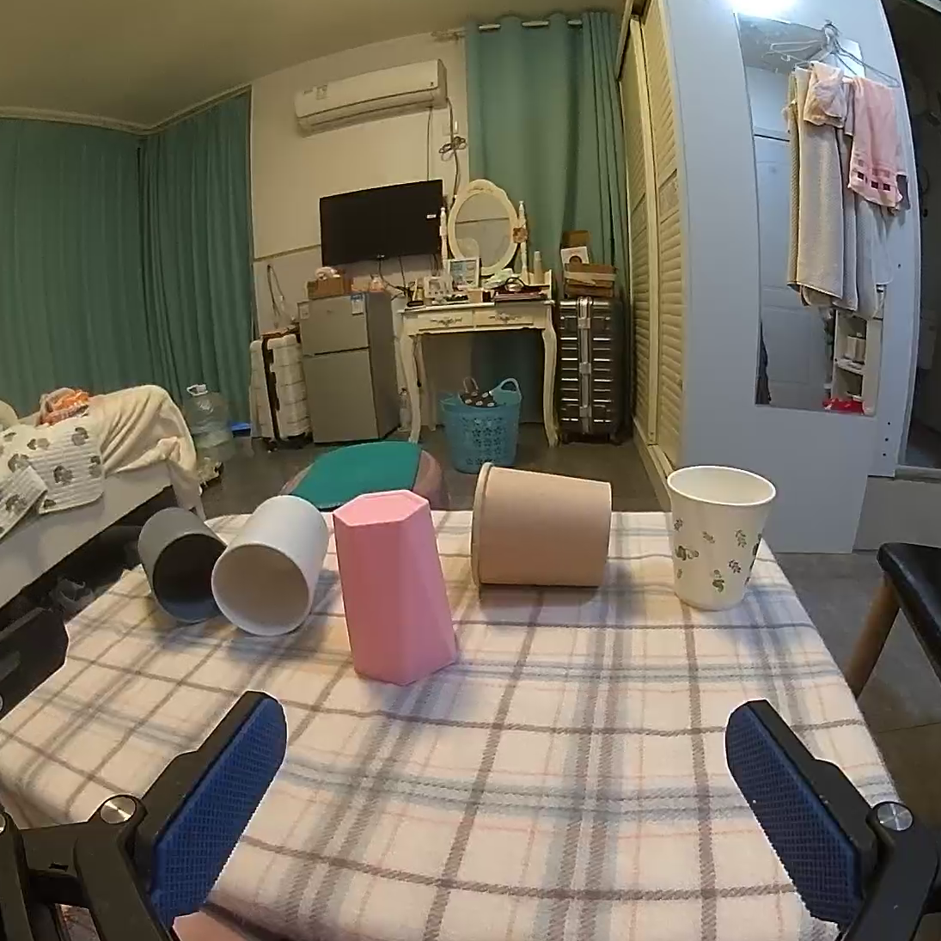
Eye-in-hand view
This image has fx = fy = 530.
### Listing them left to right as the camera sees them, which should I name first, the paper cup near (x=721, y=505) or the pink hexagonal cup near (x=401, y=633)? Answer in JSON.
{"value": "the pink hexagonal cup"}

### Would it be wrong to deny that the pink hexagonal cup near (x=401, y=633) is to the right of the paper cup near (x=721, y=505), from the camera's perspective? Answer in JSON.
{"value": "no"}

